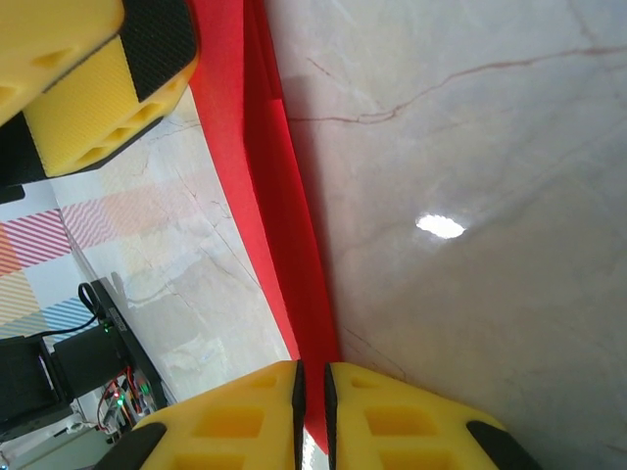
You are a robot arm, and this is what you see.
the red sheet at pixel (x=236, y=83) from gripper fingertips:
3 inches
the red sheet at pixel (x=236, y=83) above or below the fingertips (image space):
above
